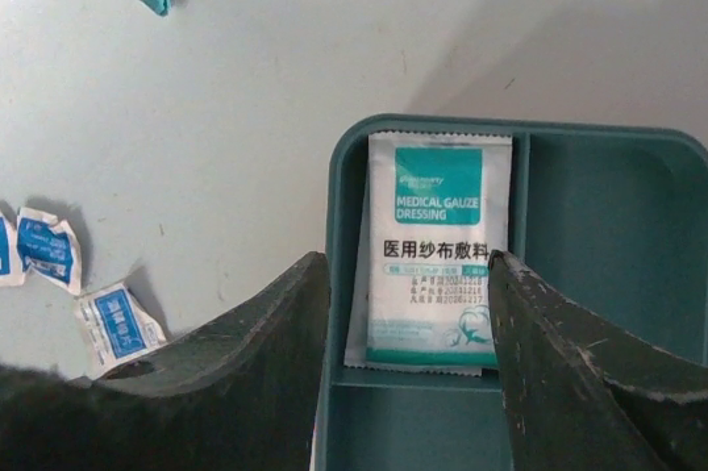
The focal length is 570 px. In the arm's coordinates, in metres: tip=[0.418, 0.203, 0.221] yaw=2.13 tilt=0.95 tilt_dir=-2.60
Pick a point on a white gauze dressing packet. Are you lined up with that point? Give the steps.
White gauze dressing packet: at (434, 249)
Going straight down, the gripper lands at: (404, 251)
Offset right in the image ≈ 0.012 m
Offset up in the image ≈ 0.001 m
Image right, in the arm's axes = (cos(yaw), sin(yaw)) = (cos(2.13), sin(2.13)) = (-0.531, 0.848)
Image up, in the arm's axes = (-sin(yaw), cos(yaw)) = (-0.848, -0.531)
Move = offset right × image right + offset up × image up = 0.012 × (-0.531, 0.848) + 0.001 × (-0.848, -0.531) = (-0.007, 0.010) m
Goal = tip + move = (0.418, 0.203) + (-0.007, 0.010) = (0.411, 0.213) m
Length of the move = √((-0.007)² + 0.010²) = 0.012 m
Lined up (within 0.02 m)? 0.012 < 0.02, so yes
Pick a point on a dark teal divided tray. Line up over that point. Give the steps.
Dark teal divided tray: at (611, 196)
Going straight down, the gripper lands at: (404, 251)
Offset right in the image ≈ 0.088 m
Offset up in the image ≈ 0.023 m
Image right, in the arm's axes = (cos(yaw), sin(yaw)) = (cos(2.13), sin(2.13)) = (-0.531, 0.848)
Image up, in the arm's axes = (-sin(yaw), cos(yaw)) = (-0.848, -0.531)
Move = offset right × image right + offset up × image up = 0.088 × (-0.531, 0.848) + 0.023 × (-0.848, -0.531) = (-0.066, 0.062) m
Goal = tip + move = (0.418, 0.203) + (-0.066, 0.062) = (0.352, 0.265) m
Length of the move = √((-0.066)² + 0.062²) = 0.091 m
Lined up already (within 0.02 m)? 0.091 ≥ 0.02, so no
